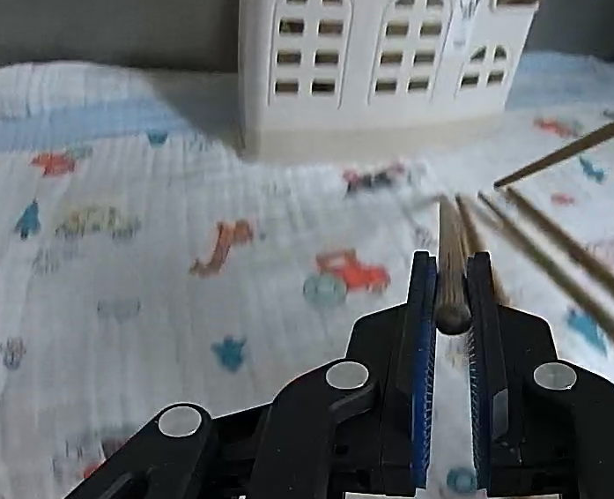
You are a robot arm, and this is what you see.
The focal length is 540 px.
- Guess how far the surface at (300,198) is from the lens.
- 32 cm
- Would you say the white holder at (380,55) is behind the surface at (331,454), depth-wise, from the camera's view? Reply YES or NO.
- YES
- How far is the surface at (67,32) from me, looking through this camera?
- 36 cm
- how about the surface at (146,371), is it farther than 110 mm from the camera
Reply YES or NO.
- YES
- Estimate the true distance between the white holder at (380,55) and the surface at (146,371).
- 22 cm
